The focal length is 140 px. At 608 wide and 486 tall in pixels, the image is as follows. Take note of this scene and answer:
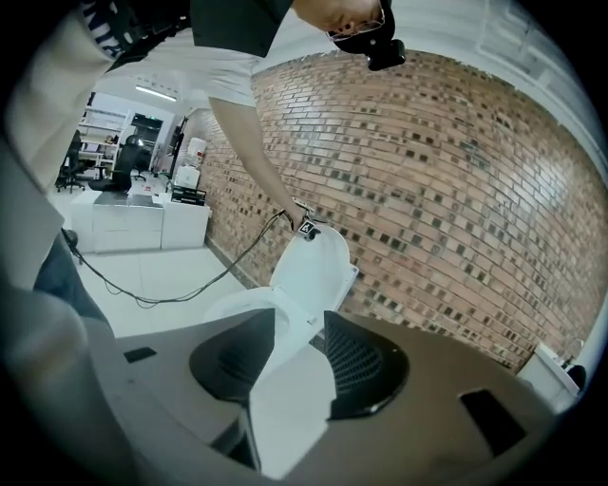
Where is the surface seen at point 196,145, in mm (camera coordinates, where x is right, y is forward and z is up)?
(-1271, 1349, 1169)

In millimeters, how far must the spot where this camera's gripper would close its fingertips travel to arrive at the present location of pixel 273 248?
792

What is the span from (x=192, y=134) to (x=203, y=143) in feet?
1.84

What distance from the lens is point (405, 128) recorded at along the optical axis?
81.9 centimetres

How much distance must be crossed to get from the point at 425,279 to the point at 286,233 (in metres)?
0.88

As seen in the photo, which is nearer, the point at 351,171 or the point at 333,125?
the point at 351,171

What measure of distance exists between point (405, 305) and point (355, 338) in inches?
34.18

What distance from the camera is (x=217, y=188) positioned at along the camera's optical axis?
1108 millimetres

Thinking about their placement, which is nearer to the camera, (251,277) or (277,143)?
(251,277)

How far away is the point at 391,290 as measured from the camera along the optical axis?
0.69 metres

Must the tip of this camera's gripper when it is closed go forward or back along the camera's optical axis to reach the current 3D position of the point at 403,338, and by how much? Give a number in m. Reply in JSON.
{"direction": "back", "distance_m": 0.054}

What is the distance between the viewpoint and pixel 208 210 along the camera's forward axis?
106.7 cm

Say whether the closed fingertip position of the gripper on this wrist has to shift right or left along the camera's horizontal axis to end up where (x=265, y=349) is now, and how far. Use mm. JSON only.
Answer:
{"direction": "left", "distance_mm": 18}

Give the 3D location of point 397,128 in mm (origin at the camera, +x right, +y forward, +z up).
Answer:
(785, 834, 891)

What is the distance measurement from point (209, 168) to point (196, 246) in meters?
0.78

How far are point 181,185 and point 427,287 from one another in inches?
89.58

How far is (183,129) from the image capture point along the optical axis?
158.6cm

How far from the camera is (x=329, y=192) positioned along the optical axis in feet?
2.84

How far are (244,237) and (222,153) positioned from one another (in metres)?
0.95

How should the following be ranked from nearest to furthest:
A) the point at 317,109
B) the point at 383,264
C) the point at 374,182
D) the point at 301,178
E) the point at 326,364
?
the point at 326,364
the point at 383,264
the point at 374,182
the point at 301,178
the point at 317,109

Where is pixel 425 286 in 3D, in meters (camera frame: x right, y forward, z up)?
(0.722, 0.644, -0.265)

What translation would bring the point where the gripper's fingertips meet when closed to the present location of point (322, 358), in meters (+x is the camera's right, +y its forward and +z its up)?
(0.110, 0.414, -0.467)

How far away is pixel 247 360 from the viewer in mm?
70

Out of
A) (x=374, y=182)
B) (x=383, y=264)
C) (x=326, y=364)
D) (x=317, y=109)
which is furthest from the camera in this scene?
(x=317, y=109)

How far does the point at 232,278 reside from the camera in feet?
3.00

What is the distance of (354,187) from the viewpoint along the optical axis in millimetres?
835

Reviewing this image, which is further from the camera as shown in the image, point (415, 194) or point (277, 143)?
point (277, 143)
